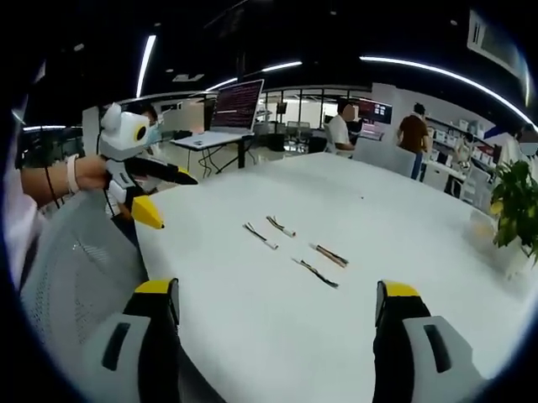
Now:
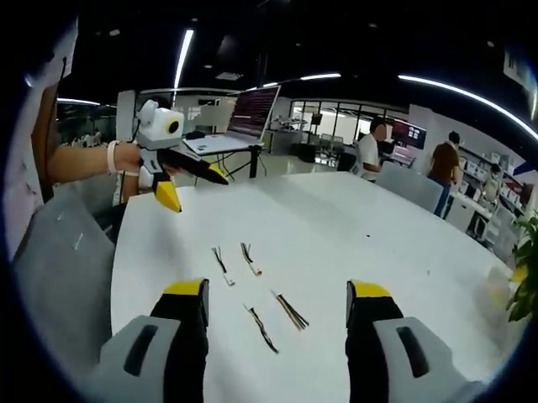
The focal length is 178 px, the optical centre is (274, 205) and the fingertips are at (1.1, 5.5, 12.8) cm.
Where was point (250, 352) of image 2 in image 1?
[317, 292]
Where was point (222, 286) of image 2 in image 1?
[267, 251]
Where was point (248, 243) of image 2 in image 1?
[272, 216]
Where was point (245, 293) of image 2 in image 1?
[289, 251]
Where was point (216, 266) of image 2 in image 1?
[254, 237]
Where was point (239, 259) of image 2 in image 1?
[271, 228]
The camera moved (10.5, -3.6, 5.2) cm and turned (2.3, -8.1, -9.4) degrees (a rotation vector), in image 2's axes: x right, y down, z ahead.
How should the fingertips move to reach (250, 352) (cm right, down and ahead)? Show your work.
Match in image 1: (317, 292)
Lens distortion: too large to triangulate
Depth by eye ~ 17.0 cm
Right of the camera ~ -3.0 cm
Down from the camera ~ 18.9 cm
From the fingertips = (right, down, depth) - fingertips = (-3.0, 18.9, 17.0) - (1.1, 5.5, 12.8) = (-4.1, 13.4, 4.2) cm
Between the fingers? no
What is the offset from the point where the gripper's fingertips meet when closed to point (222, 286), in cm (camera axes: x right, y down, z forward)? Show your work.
Match in image 1: (267, 251)
Lens distortion: too large to triangulate
Depth by eye ~ 26.3 cm
Right of the camera ~ -8.5 cm
Down from the camera ~ 13.4 cm
From the fingertips = (right, down, depth) - fingertips = (-8.5, 13.4, 26.3) - (1.1, 5.5, 12.8) = (-9.6, 7.9, 13.5) cm
Between the fingers? no
